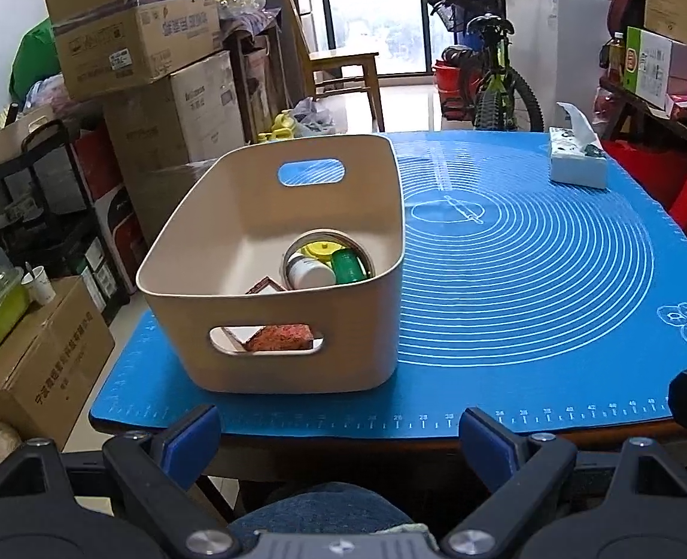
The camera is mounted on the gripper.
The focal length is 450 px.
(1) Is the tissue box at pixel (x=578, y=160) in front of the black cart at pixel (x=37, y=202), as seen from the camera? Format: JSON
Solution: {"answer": true}
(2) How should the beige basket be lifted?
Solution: Hold it by the cut-out handles at its ends and keep it level so nothing spills.
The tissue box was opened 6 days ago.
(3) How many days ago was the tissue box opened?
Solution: The tissue box was opened 6 days ago.
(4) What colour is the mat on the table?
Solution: Bright blue
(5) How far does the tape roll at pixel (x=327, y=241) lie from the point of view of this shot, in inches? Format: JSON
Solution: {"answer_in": 17}
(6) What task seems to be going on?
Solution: Sorting small items with a basket
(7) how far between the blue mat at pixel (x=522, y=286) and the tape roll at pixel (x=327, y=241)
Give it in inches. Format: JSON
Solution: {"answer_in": 8}
